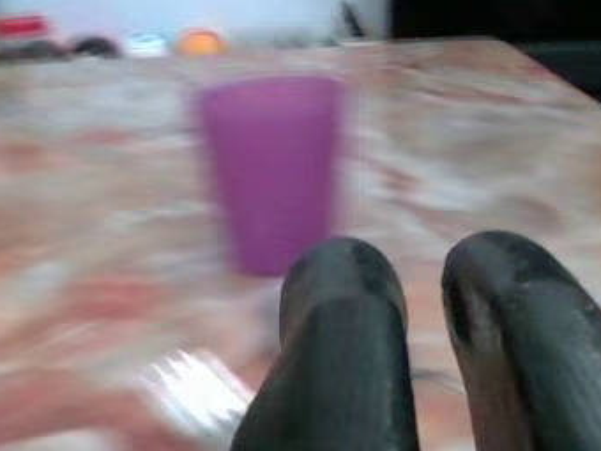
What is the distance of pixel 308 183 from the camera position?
1.041 ft

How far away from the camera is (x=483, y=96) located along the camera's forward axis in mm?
644

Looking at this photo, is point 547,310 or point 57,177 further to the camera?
point 57,177

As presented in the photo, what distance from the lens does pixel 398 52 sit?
0.837 metres

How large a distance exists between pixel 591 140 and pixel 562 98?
0.123m

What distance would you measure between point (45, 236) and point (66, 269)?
0.170 ft

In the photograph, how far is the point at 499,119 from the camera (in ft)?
1.894

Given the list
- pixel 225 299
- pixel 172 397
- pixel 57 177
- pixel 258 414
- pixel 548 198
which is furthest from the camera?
pixel 57 177

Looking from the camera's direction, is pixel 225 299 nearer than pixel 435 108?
Yes

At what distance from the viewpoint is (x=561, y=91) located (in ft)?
2.131

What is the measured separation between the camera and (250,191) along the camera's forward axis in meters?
0.320

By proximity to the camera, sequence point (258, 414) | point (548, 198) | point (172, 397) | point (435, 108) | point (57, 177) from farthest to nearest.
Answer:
point (435, 108) → point (57, 177) → point (548, 198) → point (172, 397) → point (258, 414)

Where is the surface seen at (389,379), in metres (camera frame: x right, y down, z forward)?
(0.008, 0.014, 0.065)

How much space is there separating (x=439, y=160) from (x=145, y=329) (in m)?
0.258

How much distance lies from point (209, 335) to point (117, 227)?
0.139 metres

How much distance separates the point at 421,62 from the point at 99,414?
0.616 meters

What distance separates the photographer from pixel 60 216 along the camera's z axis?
0.435m

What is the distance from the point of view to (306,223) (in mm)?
329

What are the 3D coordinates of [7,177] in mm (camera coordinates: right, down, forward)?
(-203, -32, 510)

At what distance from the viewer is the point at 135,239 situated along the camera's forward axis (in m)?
0.398

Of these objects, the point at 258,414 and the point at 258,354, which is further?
the point at 258,354

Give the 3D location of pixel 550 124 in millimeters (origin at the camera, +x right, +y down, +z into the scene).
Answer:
(194, -77, 555)

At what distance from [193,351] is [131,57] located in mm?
658
